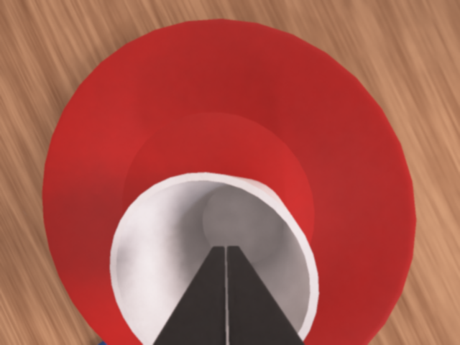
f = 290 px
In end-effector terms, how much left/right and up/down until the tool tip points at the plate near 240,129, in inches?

0.4 inches right, then 0.7 inches up

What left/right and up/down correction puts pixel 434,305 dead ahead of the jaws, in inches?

5.2 inches right, then 3.2 inches down

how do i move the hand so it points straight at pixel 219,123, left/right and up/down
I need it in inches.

0.1 inches left, then 0.8 inches up

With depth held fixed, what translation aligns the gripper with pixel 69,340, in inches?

5.3 inches left, then 6.5 inches down

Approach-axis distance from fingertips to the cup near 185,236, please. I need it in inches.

About 2.6 inches

